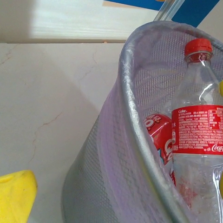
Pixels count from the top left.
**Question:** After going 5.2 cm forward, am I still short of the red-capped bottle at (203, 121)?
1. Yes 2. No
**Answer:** 1. Yes

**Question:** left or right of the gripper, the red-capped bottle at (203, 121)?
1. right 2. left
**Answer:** 1. right

